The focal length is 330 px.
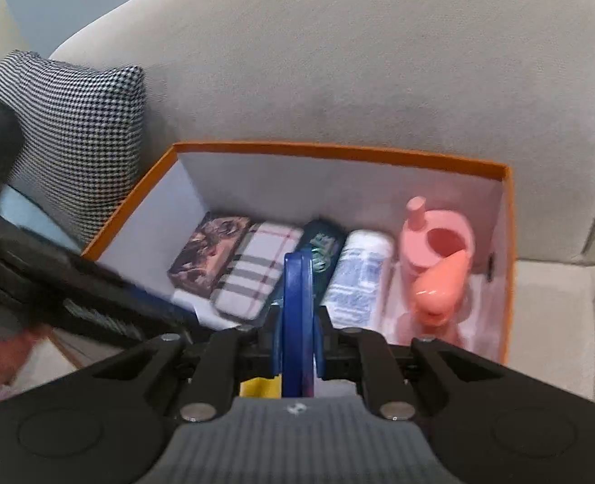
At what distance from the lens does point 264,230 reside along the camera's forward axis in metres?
0.334

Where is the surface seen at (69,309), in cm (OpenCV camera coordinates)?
(-9.3, 2.8, 11.5)

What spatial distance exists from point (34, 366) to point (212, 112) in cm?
40.2

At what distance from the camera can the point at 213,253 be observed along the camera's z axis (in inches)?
12.91

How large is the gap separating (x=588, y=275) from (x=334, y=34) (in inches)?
12.60

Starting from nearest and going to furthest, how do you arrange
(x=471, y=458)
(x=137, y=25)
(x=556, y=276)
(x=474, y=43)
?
(x=471, y=458), (x=474, y=43), (x=556, y=276), (x=137, y=25)

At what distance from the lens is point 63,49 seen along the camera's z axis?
1.407ft

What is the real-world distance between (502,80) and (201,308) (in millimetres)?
333

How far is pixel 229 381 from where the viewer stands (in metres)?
0.066

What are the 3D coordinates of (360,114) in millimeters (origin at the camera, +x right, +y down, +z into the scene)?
(54, -107, 273)

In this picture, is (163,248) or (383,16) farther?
(163,248)

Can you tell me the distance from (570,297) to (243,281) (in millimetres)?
298

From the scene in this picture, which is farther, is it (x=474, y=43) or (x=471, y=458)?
(x=474, y=43)

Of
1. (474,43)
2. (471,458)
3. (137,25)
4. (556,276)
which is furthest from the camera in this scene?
(137,25)

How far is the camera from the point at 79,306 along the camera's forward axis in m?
0.117

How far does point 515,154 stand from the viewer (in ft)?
0.761

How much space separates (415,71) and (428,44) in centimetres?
2.5

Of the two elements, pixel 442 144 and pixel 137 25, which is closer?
pixel 442 144

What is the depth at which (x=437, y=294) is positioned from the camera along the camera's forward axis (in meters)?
0.162

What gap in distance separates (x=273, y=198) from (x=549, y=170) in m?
0.249

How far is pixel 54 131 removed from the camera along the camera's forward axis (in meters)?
0.317

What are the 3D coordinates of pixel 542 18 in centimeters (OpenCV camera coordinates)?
(18.6, -16.8, 16.5)

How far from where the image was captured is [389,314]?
0.871 ft
